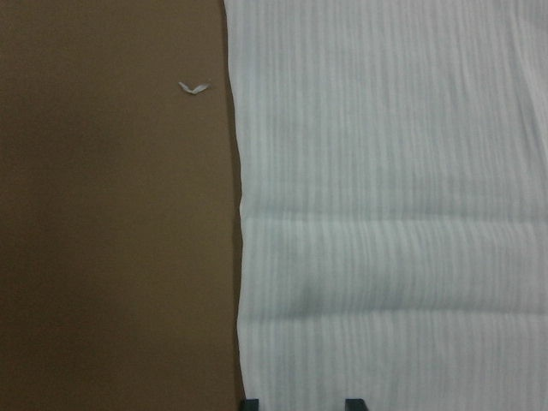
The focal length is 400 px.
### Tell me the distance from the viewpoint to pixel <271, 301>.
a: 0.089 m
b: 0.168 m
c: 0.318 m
b: 0.168 m

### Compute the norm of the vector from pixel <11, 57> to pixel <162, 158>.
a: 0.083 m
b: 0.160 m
a: 0.083 m

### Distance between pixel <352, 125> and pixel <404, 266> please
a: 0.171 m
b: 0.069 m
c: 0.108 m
b: 0.069 m

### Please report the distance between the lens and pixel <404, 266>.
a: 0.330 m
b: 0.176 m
b: 0.176 m

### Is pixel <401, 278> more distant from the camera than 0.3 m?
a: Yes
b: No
b: No

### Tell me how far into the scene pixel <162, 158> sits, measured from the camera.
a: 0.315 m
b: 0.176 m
b: 0.176 m

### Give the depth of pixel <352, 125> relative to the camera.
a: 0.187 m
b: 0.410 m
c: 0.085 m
a: 0.187 m

